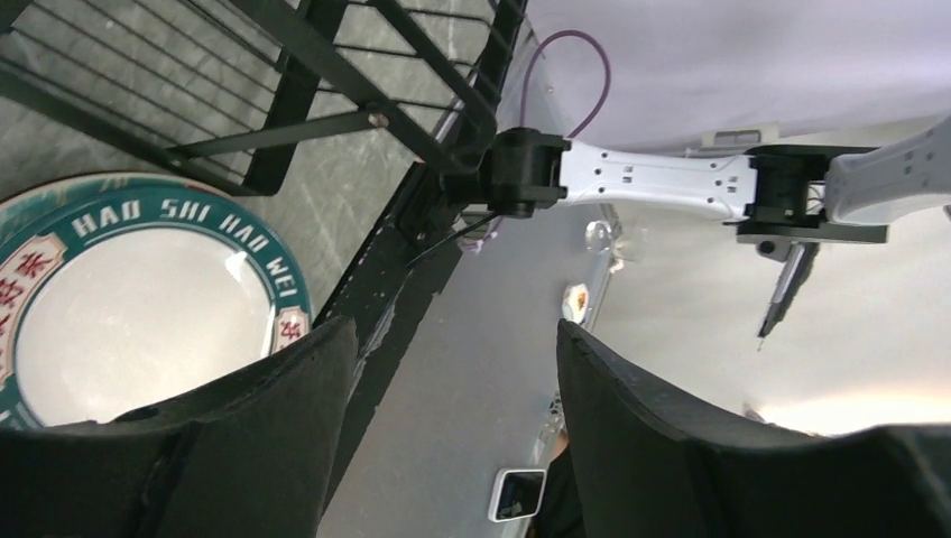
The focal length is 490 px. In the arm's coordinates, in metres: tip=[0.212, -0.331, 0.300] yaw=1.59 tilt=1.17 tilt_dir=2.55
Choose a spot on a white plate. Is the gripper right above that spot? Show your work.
White plate: pixel (153, 294)
Where the gripper would land: (135, 289)
Offset right in the picture ~ 0.010 m
Offset up in the picture ~ -0.004 m
Picture right, in the arm's axes = (cos(yaw), sin(yaw)) = (cos(1.59), sin(1.59)) = (-0.019, 1.000)
Picture up, in the arm's axes = (-sin(yaw), cos(yaw)) = (-1.000, -0.019)
Move = offset right * picture right + offset up * picture up = 0.010 * (-0.019, 1.000) + (-0.004) * (-1.000, -0.019) = (0.004, 0.010) m
Target = tip + move = (0.212, -0.331) + (0.004, 0.010) = (0.216, -0.321) m
Length of the move = sqrt(0.004**2 + 0.010**2) = 0.011 m
Lined up (within 0.02 m)? 0.011 < 0.02, so yes
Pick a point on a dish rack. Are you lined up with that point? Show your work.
Dish rack: pixel (193, 81)
Where the gripper would land: (135, 289)
Offset right in the picture ~ 0.044 m
Offset up in the picture ~ 0.147 m
Picture right, in the arm's axes = (cos(yaw), sin(yaw)) = (cos(1.59), sin(1.59)) = (-0.019, 1.000)
Picture up, in the arm's axes = (-sin(yaw), cos(yaw)) = (-1.000, -0.019)
Move = offset right * picture right + offset up * picture up = 0.044 * (-0.019, 1.000) + 0.147 * (-1.000, -0.019) = (-0.148, 0.041) m
Target = tip + move = (0.212, -0.331) + (-0.148, 0.041) = (0.064, -0.290) m
Length of the move = sqrt((-0.148)**2 + 0.041**2) = 0.154 m
Lined up (within 0.02 m)? 0.154 >= 0.02, so no
